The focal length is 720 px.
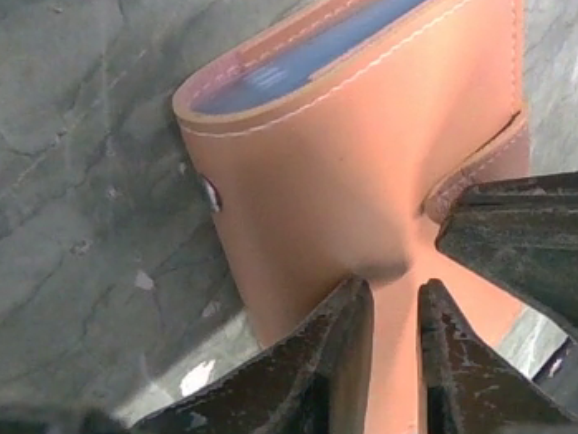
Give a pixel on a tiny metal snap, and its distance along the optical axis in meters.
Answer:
(212, 192), 0.123 meters

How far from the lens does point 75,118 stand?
0.112 m

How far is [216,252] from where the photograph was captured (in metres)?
0.140

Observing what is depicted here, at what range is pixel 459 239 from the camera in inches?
5.52

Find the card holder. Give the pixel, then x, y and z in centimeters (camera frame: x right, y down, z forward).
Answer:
[351,136], at (1.1, -1.4, 12.5)

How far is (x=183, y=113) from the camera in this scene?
11.5 centimetres

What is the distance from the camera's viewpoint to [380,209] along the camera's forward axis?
0.456 ft

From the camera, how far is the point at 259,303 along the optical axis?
0.140m

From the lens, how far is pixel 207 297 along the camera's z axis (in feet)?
0.472

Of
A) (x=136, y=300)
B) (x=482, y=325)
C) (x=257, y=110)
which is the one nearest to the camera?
(x=257, y=110)

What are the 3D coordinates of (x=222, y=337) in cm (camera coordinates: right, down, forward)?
(-1.3, 2.4, 15.1)

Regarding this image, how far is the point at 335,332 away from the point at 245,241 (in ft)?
0.086

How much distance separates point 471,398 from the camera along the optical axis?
3.25 inches

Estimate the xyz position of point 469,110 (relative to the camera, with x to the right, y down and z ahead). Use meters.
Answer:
(0.038, -0.022, 0.144)

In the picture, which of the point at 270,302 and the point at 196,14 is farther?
the point at 270,302

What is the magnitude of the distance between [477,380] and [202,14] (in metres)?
0.072

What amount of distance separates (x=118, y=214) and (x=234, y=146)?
0.92 inches

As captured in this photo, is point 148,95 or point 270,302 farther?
point 270,302

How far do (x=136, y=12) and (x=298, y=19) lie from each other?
0.030 metres
